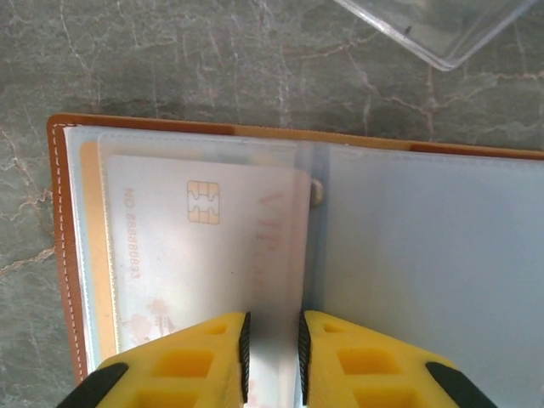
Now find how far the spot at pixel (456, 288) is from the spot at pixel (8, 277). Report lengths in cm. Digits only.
15.5
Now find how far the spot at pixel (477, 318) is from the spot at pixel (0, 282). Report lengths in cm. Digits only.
16.4
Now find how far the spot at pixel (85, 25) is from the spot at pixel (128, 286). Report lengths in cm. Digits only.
7.7
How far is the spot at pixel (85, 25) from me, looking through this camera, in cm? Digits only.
9.4
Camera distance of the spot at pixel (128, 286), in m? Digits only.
0.097
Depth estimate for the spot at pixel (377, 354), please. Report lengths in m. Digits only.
0.070
